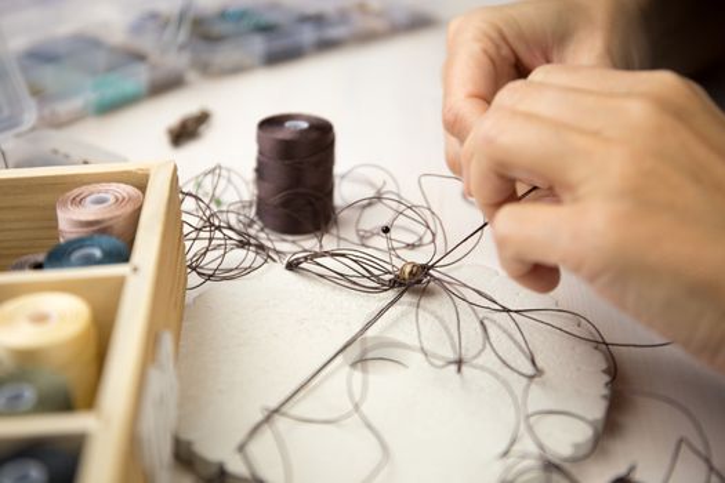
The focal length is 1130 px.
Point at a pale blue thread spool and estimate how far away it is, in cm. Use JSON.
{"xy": [87, 253], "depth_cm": 39.0}
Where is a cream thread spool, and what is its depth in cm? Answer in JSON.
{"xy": [100, 211], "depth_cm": 40.4}
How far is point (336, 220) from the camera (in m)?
0.523
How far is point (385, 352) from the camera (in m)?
0.422
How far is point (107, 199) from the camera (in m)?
0.414
